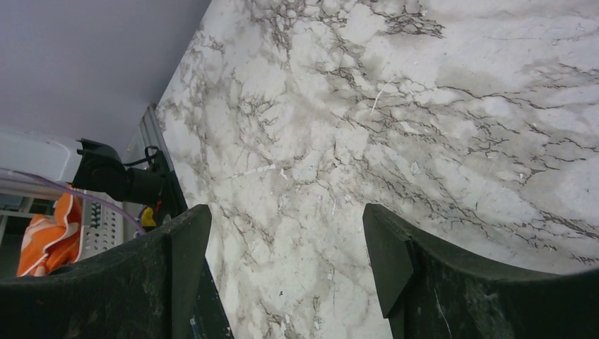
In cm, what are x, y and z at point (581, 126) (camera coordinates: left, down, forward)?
(-17.0, -2.7, 18.3)

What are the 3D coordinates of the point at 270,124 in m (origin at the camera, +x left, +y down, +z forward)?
(0.041, -0.061, 0.399)

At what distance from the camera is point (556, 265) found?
17.6 cm

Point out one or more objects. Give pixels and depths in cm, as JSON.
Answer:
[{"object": "marble table", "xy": [424, 106], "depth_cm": 25.7}]

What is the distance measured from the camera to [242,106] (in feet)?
1.496

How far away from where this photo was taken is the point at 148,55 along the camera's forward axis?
688mm

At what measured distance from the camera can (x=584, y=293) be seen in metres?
0.039

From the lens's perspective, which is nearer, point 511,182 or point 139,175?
point 511,182

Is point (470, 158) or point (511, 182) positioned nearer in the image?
point (511, 182)

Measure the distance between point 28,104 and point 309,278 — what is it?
2.371 ft

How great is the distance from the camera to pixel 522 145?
202 mm

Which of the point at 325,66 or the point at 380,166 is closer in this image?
the point at 380,166

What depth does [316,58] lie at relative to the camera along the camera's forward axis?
1.203 feet

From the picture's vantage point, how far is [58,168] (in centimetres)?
44.7

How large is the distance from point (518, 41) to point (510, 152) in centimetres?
8.3

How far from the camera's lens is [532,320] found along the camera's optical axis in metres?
0.048

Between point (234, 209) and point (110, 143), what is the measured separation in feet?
1.807

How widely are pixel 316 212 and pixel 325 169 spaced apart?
4.5 cm
